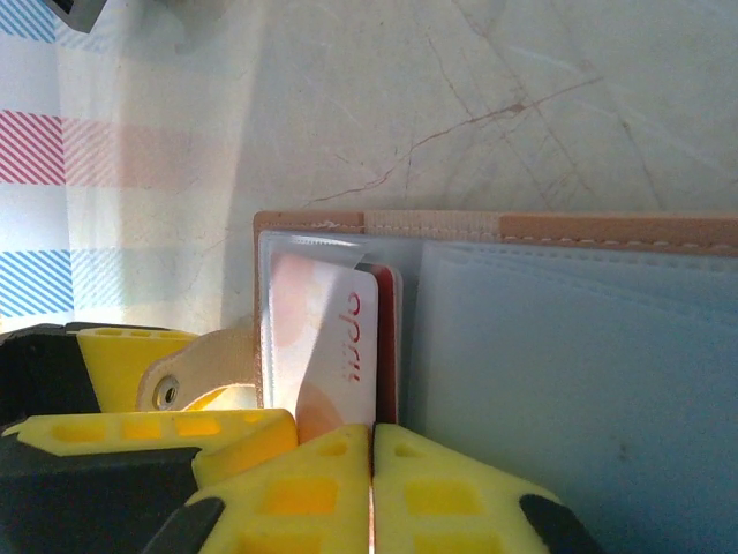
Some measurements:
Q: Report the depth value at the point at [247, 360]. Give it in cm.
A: Around 15.4 cm
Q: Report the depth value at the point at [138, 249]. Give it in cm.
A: Around 29.8 cm
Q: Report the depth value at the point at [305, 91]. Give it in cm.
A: Around 13.1 cm
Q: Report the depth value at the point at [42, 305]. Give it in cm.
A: Around 61.4 cm
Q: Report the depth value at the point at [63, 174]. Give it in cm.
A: Around 60.3 cm
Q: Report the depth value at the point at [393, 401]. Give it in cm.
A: Around 9.3 cm
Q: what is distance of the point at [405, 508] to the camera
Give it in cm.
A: Around 6.1 cm
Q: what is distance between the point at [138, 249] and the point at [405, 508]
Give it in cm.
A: Around 28.6 cm
